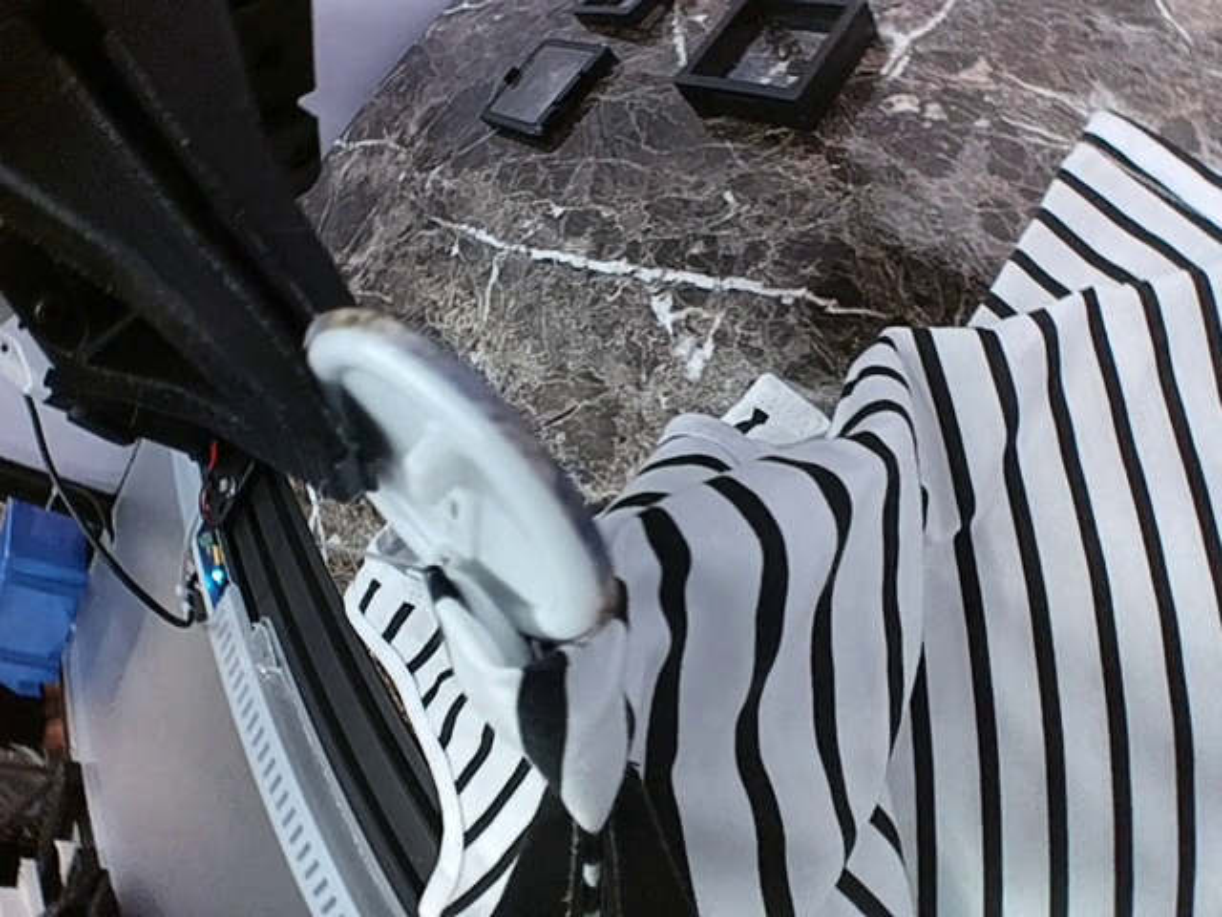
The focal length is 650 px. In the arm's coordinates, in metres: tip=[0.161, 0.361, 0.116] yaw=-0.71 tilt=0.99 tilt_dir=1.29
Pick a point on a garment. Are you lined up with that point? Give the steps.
Garment: pixel (917, 631)
Where the gripper would land if lowered vertically: (781, 758)
Offset right in the picture ≈ 0.045 m
Offset up in the picture ≈ 0.028 m
Picture right, in the arm's axes = (cos(yaw), sin(yaw)) = (cos(-0.71), sin(-0.71)) = (0.758, -0.652)
Picture up, in the arm's axes = (-sin(yaw), cos(yaw)) = (0.652, 0.758)
Move = offset right × picture right + offset up × picture up = 0.045 × (0.758, -0.652) + 0.028 × (0.652, 0.758) = (0.052, -0.008) m
Target = tip + move = (0.161, 0.361) + (0.052, -0.008) = (0.213, 0.353) m
Distance to move = √(0.052² + (-0.008)²) = 0.053 m
Lined up (within 0.02 m)? 0.053 ≥ 0.02, so no
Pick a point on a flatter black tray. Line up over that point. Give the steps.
Flatter black tray: pixel (545, 86)
Where the gripper would land if lowered vertically: (781, 758)
Offset right in the picture ≈ -0.084 m
Offset up in the picture ≈ 0.342 m
Picture right, in the arm's axes = (cos(yaw), sin(yaw)) = (cos(-0.71), sin(-0.71)) = (0.758, -0.652)
Picture up, in the arm's axes = (-sin(yaw), cos(yaw)) = (0.652, 0.758)
Move = offset right × picture right + offset up × picture up = -0.084 × (0.758, -0.652) + 0.342 × (0.652, 0.758) = (0.159, 0.314) m
Target = tip + move = (0.161, 0.361) + (0.159, 0.314) = (0.320, 0.675) m
Distance to move = √(0.159² + 0.314²) = 0.352 m
Already lined up (within 0.02 m)? 0.352 ≥ 0.02, so no
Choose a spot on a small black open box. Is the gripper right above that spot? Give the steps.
Small black open box: pixel (774, 54)
Where the gripper would land if lowered vertically: (781, 758)
Offset right in the picture ≈ 0.043 m
Offset up in the picture ≈ 0.286 m
Picture right, in the arm's axes = (cos(yaw), sin(yaw)) = (cos(-0.71), sin(-0.71)) = (0.758, -0.652)
Picture up, in the arm's axes = (-sin(yaw), cos(yaw)) = (0.652, 0.758)
Move = offset right × picture right + offset up × picture up = 0.043 × (0.758, -0.652) + 0.286 × (0.652, 0.758) = (0.219, 0.189) m
Target = tip + move = (0.161, 0.361) + (0.219, 0.189) = (0.380, 0.550) m
Distance to move = √(0.219² + 0.189²) = 0.289 m
Lined up (within 0.02 m)? 0.289 ≥ 0.02, so no
